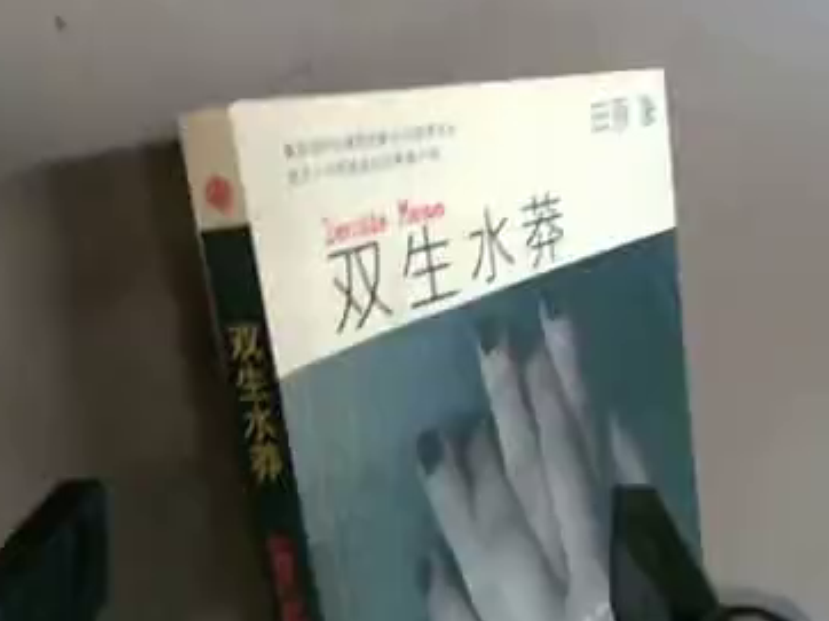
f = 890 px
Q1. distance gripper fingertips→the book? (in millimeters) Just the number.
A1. 59

